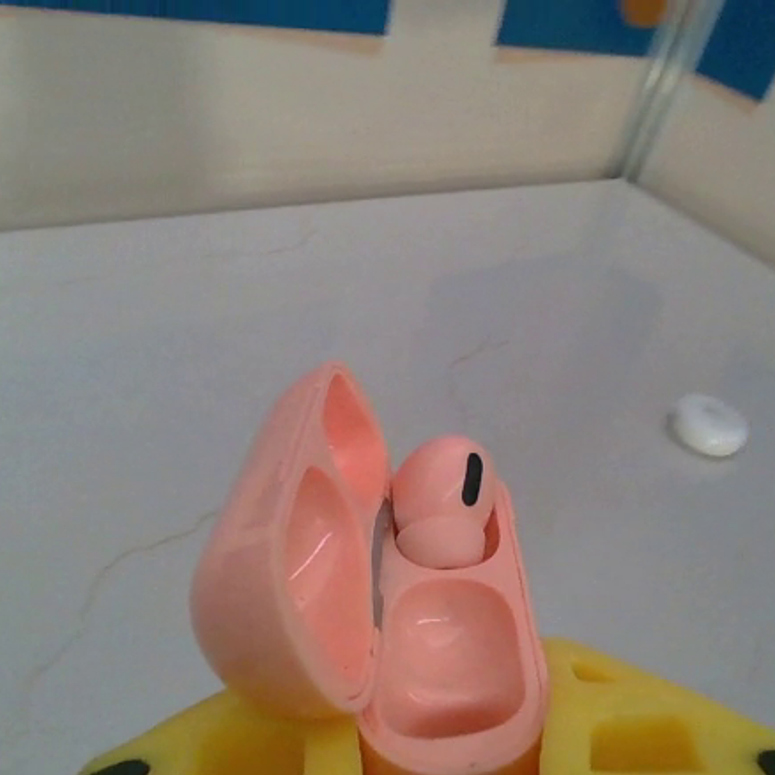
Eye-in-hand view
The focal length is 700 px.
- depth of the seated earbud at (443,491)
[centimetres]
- 9.6 cm
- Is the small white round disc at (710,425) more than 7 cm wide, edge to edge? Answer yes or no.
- no
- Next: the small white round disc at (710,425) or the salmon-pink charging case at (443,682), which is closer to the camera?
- the salmon-pink charging case
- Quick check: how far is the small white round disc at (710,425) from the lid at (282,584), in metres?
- 0.425 m
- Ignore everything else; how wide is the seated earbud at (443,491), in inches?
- 0.5 in
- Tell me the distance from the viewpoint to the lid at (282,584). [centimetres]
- 6.4 cm
